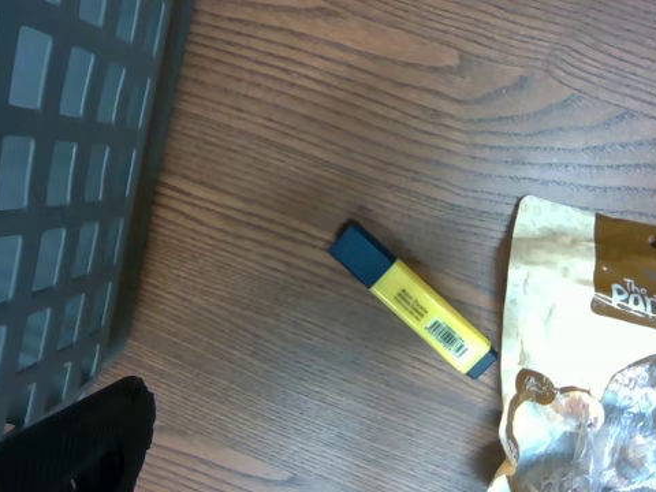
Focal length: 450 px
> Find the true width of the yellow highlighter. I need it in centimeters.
2.4
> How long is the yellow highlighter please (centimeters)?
11.5
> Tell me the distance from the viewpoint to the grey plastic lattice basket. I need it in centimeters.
15.6
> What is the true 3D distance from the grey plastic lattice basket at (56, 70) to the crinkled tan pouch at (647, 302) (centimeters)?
27.5
